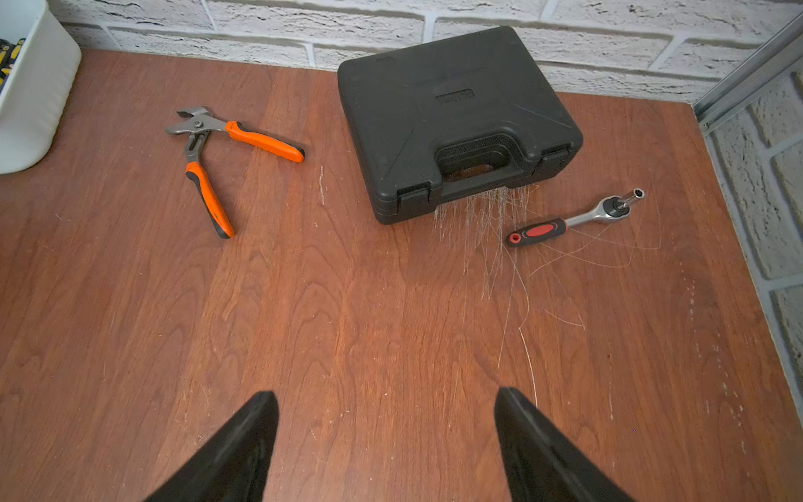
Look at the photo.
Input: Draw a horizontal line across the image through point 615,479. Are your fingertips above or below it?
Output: In the image, the fingertips are above point 615,479.
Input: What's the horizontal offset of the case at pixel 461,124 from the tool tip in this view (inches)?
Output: Taken left-right from the claw, the case at pixel 461,124 is located 2.8 inches right.
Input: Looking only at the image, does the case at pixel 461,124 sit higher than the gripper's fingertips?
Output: Yes.
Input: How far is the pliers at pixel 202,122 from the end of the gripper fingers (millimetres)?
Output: The pliers at pixel 202,122 is located 420 millimetres from the end effector's fingertips.
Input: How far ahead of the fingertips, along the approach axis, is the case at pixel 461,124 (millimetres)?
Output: Along the tool axis, the case at pixel 461,124 sits beyond the tool tip by 256 millimetres.
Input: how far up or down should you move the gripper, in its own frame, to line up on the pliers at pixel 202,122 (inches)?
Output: The up/down move of the end effector in its own frame that lines it up with the pliers at pixel 202,122 is 2.4 inches up.
